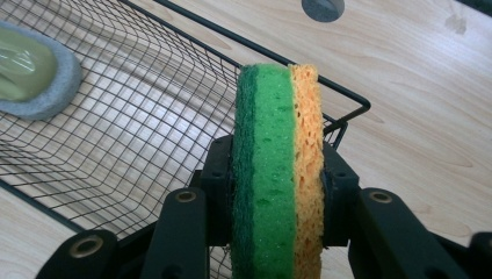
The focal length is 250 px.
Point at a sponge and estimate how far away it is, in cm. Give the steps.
Pixel: (40, 84)
Opposite edges: (41, 34), (41, 119)
Size in the image = 119 - 34 = 85 px
Physical size ≈ 8.0 cm
Distance from the camera = focal length × physical size / size in the image = 250 × 8.0 / 85 = 23.5 cm
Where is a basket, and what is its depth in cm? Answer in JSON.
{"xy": [94, 163], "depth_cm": 23.0}
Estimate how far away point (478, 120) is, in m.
0.259
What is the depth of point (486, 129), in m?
0.257
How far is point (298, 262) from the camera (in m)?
0.073
